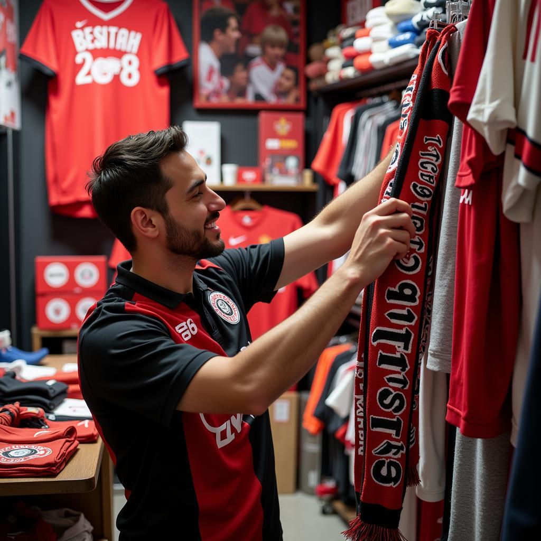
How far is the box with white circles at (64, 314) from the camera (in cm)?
343.0
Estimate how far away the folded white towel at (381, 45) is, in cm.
277.1
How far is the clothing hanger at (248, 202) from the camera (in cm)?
370.1
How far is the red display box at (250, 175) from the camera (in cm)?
370.9
